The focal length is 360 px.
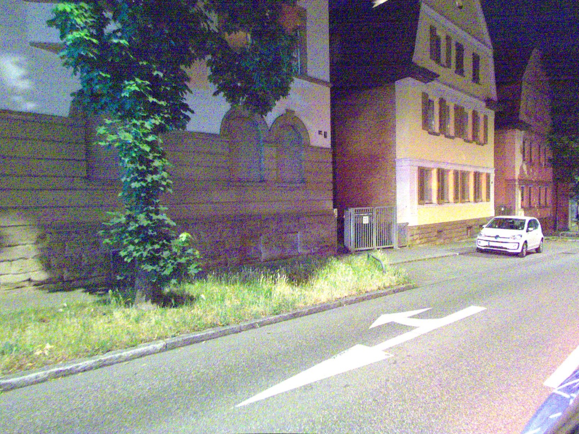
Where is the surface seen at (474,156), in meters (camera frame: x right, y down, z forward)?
(9.60, -3.05, 18.97)

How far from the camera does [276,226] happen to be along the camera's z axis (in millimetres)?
9900

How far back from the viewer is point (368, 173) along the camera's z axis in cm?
1630

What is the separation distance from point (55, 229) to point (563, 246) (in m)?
21.0

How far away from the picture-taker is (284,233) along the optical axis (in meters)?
10.3

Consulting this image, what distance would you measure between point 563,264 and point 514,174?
14459mm

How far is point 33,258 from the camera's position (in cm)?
616

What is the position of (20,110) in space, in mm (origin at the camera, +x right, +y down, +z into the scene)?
(-4673, -1788, 6056)

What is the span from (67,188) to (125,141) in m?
2.88

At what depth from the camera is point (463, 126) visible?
58.7 feet

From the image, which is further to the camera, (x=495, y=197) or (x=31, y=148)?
(x=495, y=197)

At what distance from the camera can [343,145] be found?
17.2 m

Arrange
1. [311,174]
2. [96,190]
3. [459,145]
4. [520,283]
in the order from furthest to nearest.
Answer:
[459,145] > [311,174] > [520,283] > [96,190]

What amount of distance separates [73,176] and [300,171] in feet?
20.0

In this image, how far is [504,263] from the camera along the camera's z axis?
11516 millimetres

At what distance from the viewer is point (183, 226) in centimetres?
801

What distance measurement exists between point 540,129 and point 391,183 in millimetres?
17907

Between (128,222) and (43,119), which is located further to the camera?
(43,119)

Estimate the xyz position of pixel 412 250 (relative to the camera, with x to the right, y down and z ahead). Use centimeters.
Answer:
(447, 119, 1329)

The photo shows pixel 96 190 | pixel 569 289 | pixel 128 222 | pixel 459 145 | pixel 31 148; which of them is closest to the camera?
pixel 128 222

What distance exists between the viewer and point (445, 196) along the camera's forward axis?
1659 cm

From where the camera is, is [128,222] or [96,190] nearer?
[128,222]

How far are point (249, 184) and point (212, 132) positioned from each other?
1580 mm
